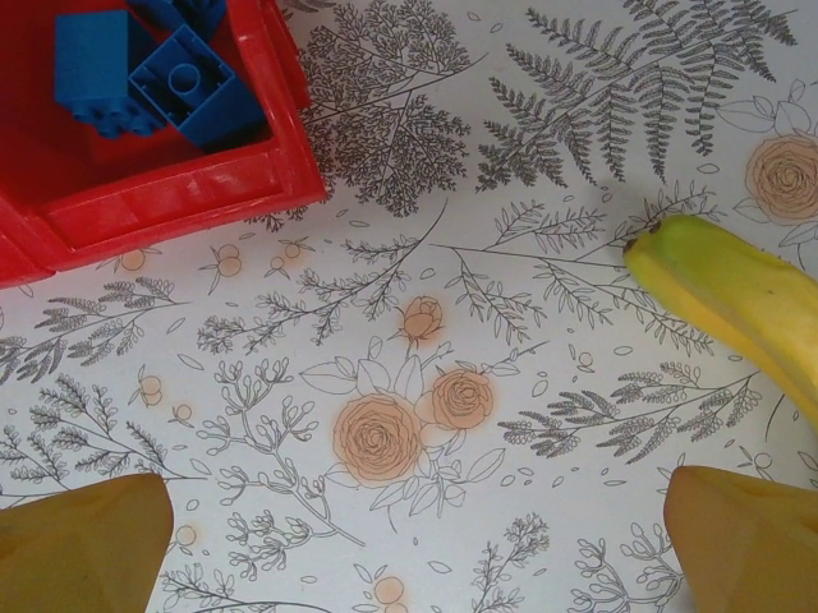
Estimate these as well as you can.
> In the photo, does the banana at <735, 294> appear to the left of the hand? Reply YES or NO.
NO.
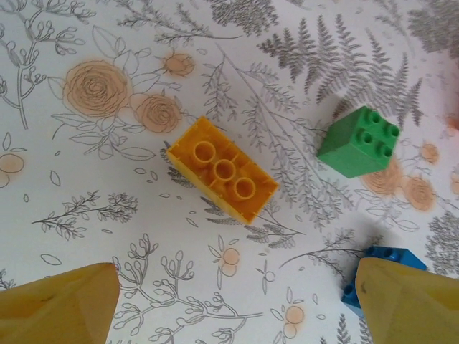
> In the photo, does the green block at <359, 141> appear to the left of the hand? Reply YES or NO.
NO.
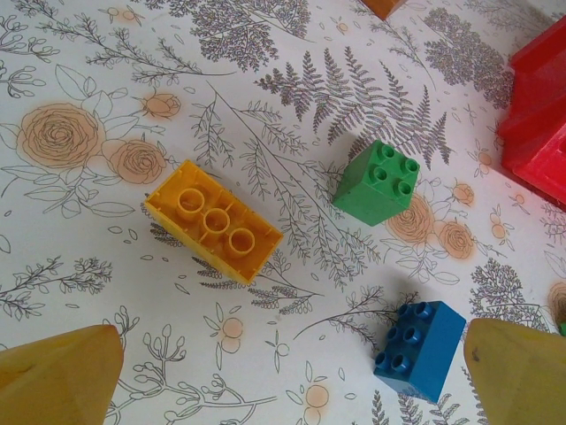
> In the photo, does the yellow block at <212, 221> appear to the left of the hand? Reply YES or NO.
YES.
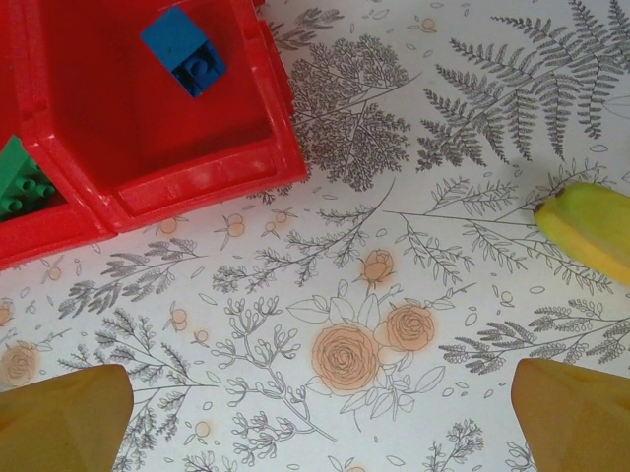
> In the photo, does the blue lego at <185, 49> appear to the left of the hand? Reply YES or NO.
YES.
